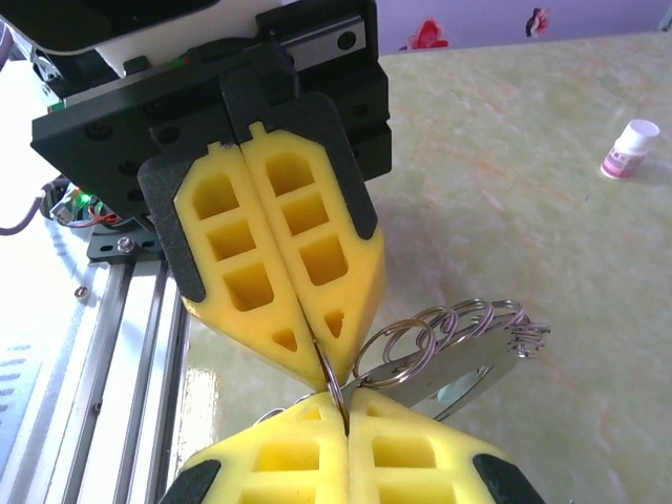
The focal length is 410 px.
Query: As seen in the photo, which lies farther from the camera: the spot at pixel (218, 297) or the spot at pixel (100, 483)?
Result: the spot at pixel (100, 483)
Query: As seen in the photo, which lies farther from the camera: the spot at pixel (250, 441) or the spot at pixel (572, 228)?
Result: the spot at pixel (572, 228)
Query: As seen in the photo, which lies farther from the camera: the spot at pixel (396, 429) or the spot at pixel (527, 470)?
Result: the spot at pixel (527, 470)
Query: I want to know how far the spot at pixel (568, 483) is from the camera. Report lengths in centimetres. Roughly is fine.
Result: 23cm
